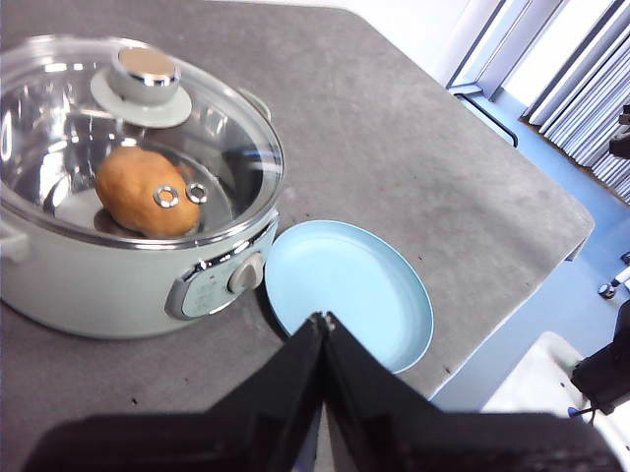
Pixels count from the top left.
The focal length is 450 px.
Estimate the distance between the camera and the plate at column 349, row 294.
50.4 cm
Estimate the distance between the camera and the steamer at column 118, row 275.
30.1 cm
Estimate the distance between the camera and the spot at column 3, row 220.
27.9 cm
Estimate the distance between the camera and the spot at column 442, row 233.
66.0 cm
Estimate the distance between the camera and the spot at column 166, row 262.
30.4 cm
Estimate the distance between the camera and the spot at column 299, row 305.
46.5 cm
